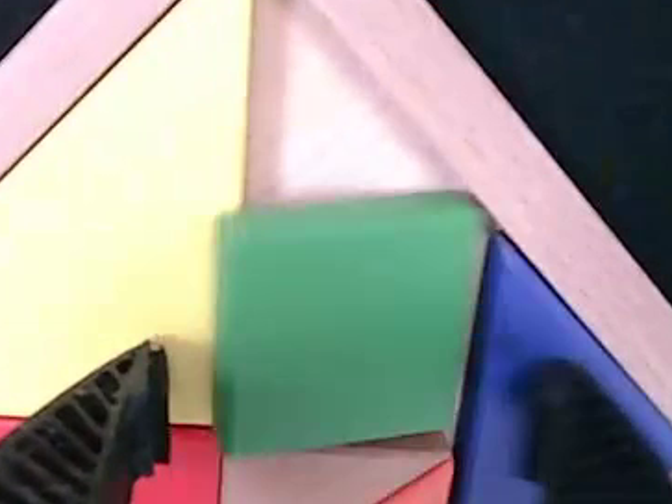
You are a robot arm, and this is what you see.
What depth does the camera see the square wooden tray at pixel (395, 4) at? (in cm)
Around 10.8 cm.
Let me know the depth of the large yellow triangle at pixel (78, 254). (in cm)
Around 11.8 cm.
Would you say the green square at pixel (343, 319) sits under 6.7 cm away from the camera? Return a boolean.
False
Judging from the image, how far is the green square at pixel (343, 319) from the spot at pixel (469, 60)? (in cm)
Around 3.8 cm.
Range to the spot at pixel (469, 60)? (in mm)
Around 111 mm.
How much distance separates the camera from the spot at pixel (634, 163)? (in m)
Around 0.121 m.
